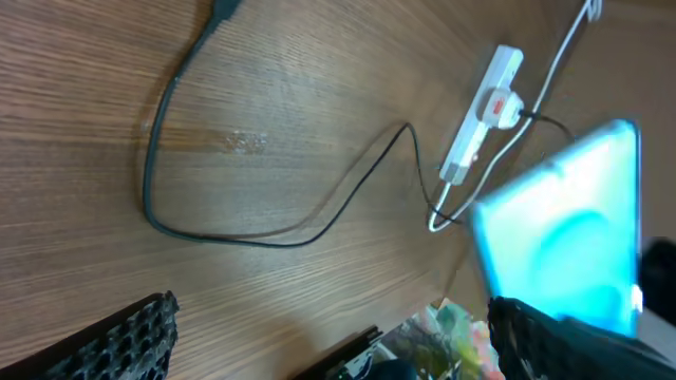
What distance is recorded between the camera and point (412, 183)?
0.468 metres

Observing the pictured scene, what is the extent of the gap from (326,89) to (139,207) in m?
0.159

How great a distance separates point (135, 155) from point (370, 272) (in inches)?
14.98

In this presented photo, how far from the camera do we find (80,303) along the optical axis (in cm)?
21.0

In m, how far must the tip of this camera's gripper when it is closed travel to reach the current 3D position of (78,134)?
0.160

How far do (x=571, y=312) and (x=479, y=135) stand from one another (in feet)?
1.239

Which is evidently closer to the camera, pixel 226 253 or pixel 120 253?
pixel 120 253

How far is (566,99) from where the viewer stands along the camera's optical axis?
745 millimetres

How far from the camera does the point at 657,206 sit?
2.175 ft

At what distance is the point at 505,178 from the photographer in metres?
0.819

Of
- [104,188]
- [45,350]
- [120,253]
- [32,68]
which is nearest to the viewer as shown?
[45,350]

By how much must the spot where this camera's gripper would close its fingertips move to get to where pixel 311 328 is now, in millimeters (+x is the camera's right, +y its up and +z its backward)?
(-36, -151, -362)

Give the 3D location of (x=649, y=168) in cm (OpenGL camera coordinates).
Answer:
(61.1, 4.5, -66.6)

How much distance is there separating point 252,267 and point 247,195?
80 mm

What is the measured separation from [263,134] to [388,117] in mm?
153

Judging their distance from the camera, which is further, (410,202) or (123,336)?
(410,202)

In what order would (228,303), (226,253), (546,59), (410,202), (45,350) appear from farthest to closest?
(546,59)
(410,202)
(228,303)
(226,253)
(45,350)

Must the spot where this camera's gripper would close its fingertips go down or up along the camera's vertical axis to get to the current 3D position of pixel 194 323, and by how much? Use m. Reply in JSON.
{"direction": "down", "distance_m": 0.080}

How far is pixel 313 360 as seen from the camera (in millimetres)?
515

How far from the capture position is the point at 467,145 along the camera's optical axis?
49.4 cm

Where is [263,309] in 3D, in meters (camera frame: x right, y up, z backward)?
(-0.078, -0.124, -0.355)

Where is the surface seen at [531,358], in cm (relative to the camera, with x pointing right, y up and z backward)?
(4.8, -4.1, -8.4)

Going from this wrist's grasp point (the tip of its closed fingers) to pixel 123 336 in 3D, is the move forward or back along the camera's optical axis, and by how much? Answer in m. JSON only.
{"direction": "back", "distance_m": 0.022}

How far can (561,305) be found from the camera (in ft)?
0.521

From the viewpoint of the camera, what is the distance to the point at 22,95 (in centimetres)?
14.8

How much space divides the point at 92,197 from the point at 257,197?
4.44 inches
